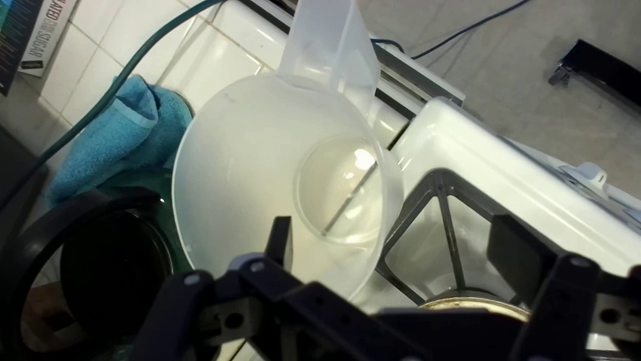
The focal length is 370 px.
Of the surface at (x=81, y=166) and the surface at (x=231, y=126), the surface at (x=231, y=126) is higher.
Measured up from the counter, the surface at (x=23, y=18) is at 4.6 centimetres.
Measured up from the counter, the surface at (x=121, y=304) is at 8.2 centimetres.
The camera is 36.8 centimetres above the counter.
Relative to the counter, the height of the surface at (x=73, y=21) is 0.0 centimetres.
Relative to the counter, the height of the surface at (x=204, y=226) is 16.9 centimetres.
